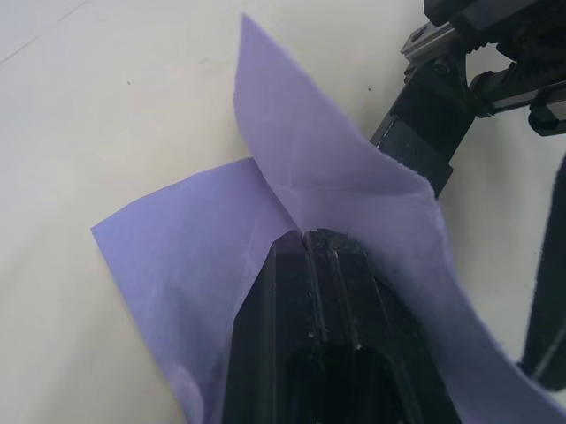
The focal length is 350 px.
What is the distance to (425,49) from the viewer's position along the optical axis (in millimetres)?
117

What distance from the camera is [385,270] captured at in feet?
0.242

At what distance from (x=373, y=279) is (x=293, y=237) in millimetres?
19

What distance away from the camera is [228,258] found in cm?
10.0

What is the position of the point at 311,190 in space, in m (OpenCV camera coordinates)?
(0.007, -0.005, 0.088)

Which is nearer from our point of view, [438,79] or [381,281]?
[381,281]

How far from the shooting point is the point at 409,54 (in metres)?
0.123

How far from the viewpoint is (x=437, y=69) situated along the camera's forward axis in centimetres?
11.2

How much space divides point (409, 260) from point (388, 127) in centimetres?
4.7

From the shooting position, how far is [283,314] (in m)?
0.058

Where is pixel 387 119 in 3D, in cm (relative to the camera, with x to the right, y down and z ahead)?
(3.2, -2.8, 10.7)

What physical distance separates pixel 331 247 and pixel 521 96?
8.3 cm

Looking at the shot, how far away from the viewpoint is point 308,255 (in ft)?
0.230

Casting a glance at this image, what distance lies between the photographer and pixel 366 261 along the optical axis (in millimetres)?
68

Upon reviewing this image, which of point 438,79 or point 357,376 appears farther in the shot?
point 438,79

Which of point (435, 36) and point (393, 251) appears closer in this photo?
point (393, 251)

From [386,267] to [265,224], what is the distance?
4.3 cm
